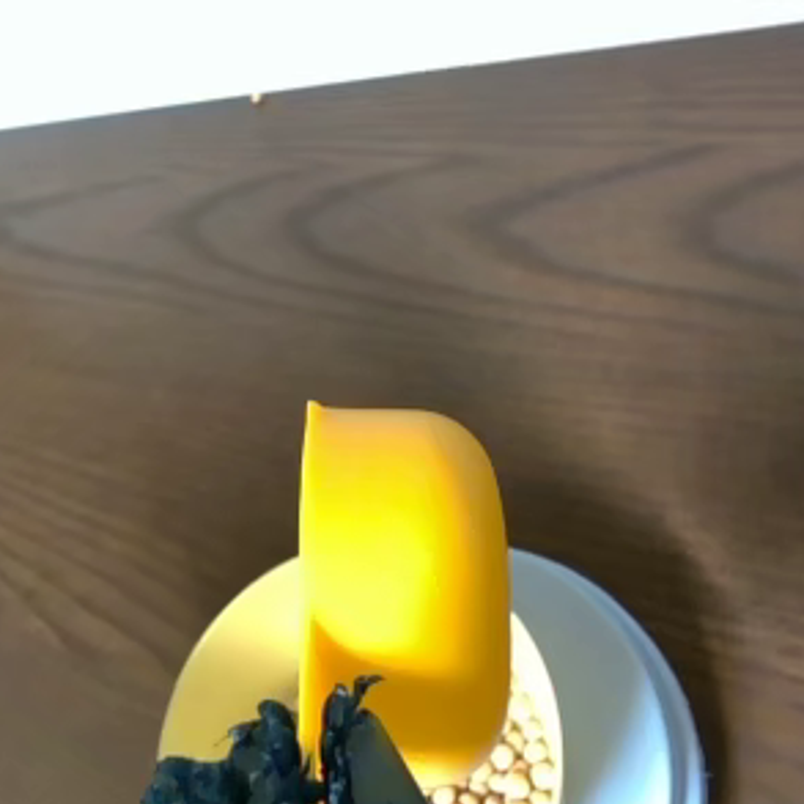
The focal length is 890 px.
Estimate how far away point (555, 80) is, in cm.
42.6
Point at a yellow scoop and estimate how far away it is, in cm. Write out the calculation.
Position in the image: (399, 495)
Endpoints: (305, 595), (506, 595)
Span in pixels = 506 - 305 = 201 px
Real span ≈ 2.8 cm
Distance = focal length × real span / span in pixels = 890 × 2.8 / 201 = 12.4 cm
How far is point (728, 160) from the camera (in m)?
0.357
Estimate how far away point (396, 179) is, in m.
0.452
